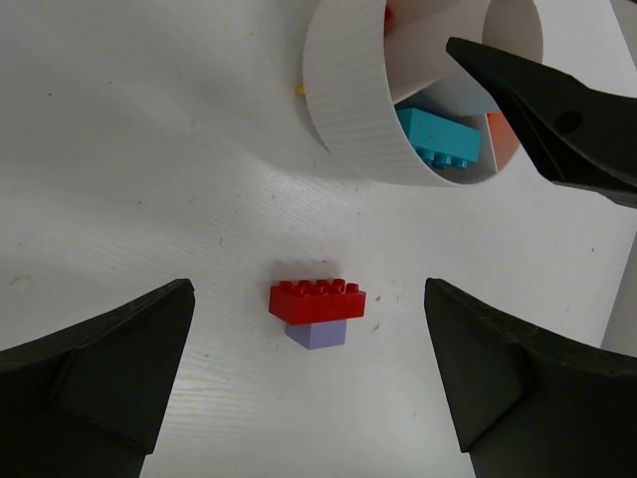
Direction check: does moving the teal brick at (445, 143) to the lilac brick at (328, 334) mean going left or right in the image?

Left.

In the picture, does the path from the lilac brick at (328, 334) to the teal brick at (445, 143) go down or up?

Up.

